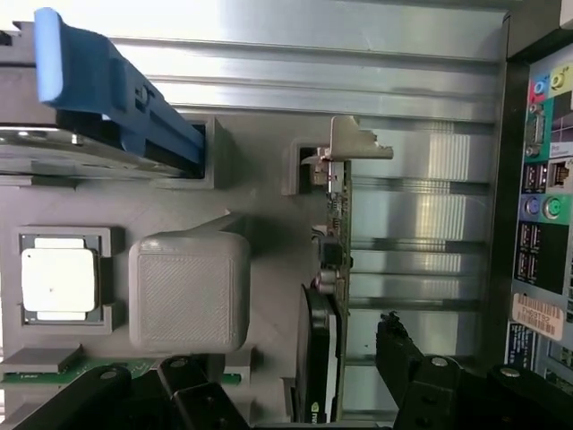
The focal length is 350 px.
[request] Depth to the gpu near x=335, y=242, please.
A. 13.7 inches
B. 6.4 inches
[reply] B
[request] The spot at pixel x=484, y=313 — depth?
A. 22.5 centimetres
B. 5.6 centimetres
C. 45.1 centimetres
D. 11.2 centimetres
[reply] A
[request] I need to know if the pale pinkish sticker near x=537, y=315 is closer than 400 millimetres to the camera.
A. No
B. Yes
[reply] B
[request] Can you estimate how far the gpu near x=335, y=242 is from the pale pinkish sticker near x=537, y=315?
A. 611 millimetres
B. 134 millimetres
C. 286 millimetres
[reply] B
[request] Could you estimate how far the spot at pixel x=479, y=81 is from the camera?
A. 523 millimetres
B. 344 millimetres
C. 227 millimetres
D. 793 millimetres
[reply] C
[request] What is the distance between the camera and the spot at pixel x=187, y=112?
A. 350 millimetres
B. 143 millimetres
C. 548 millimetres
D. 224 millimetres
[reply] D
